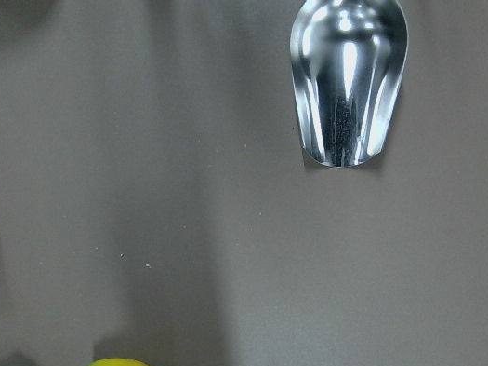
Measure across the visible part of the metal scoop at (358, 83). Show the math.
Real size ≈ 9.1 cm
Endpoints: (294, 83), (400, 83)
Size in the image = 400 − 294 = 106 px
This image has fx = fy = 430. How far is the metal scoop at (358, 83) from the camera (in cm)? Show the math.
Depth = focal length × real size / size in the image = 430 × 9.1 / 106 = 36.9 cm
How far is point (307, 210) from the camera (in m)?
0.40
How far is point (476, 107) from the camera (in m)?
0.39
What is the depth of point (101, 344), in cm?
40.5
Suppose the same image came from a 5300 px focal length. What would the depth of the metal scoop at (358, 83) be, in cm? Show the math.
Depth = focal length × real size / size in the image = 5300 × 9.1 / 106 = 455.0 cm
